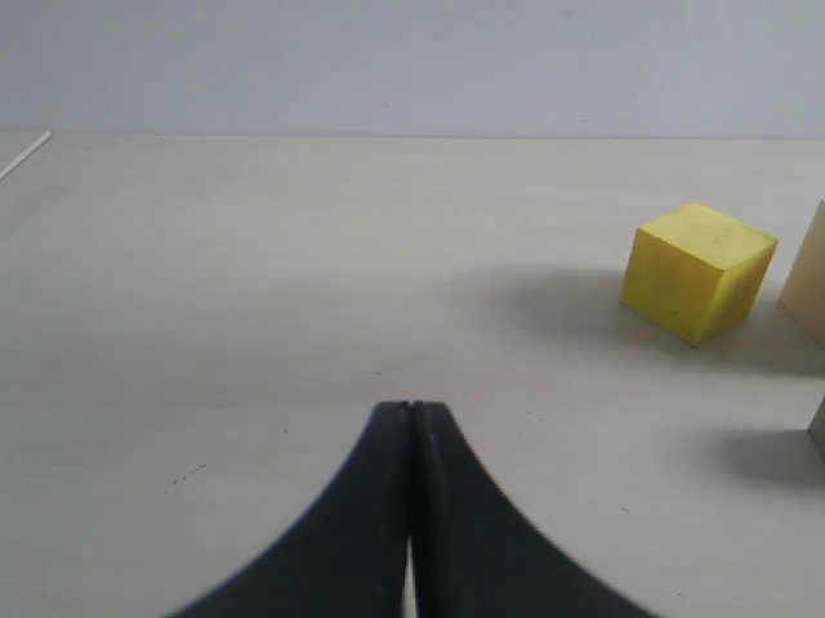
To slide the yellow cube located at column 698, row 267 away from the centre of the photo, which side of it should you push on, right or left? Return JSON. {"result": "left"}
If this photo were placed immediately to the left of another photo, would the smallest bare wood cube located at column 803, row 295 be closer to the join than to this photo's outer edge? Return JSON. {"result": "yes"}
